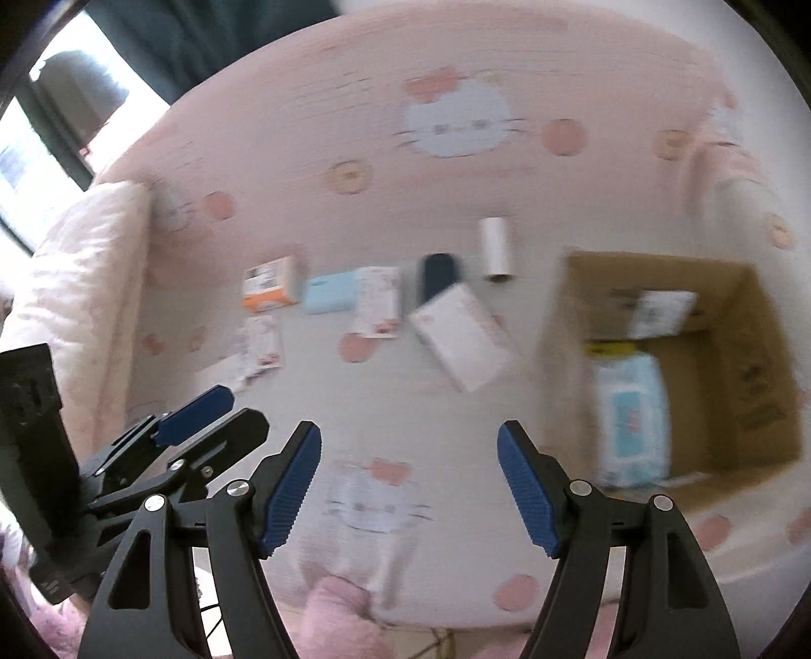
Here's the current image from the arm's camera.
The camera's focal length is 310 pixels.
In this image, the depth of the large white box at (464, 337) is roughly 43cm.
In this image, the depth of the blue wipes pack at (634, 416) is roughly 28cm.
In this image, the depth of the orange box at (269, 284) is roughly 52cm.
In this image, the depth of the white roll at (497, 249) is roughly 45cm.
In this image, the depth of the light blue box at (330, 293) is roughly 51cm.
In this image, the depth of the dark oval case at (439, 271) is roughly 47cm.
